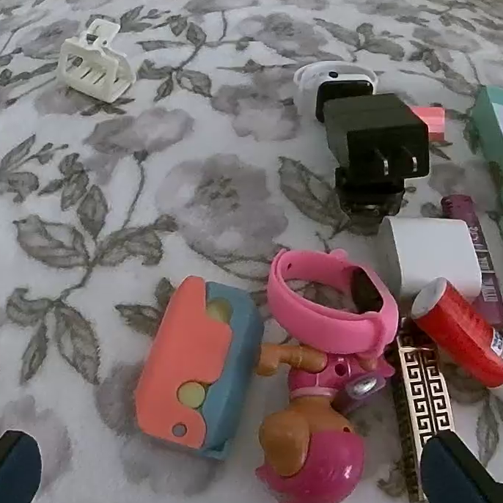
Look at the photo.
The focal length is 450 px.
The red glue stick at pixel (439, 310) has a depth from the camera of 165 millimeters.
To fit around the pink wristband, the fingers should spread 52 millimeters.
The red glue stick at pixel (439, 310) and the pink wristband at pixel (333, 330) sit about 46 millimeters from each other.
